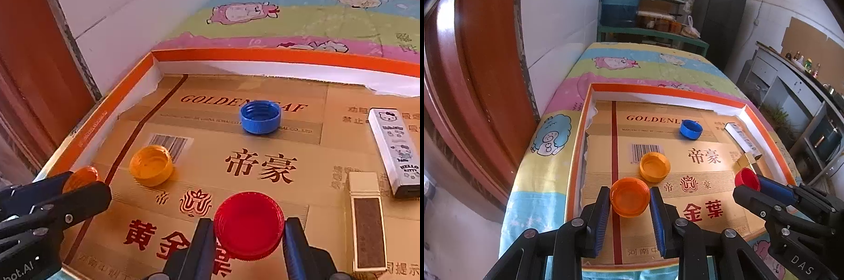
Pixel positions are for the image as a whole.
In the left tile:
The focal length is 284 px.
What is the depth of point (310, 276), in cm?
8.1
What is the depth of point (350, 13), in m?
0.38
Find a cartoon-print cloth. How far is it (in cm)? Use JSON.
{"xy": [345, 10], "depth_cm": 38.4}
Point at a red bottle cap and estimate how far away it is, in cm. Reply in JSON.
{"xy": [249, 226], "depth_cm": 11.8}
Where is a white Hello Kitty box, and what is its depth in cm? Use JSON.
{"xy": [398, 151], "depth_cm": 17.1}
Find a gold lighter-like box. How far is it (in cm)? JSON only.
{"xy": [366, 227], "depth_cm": 13.5}
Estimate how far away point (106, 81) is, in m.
0.32
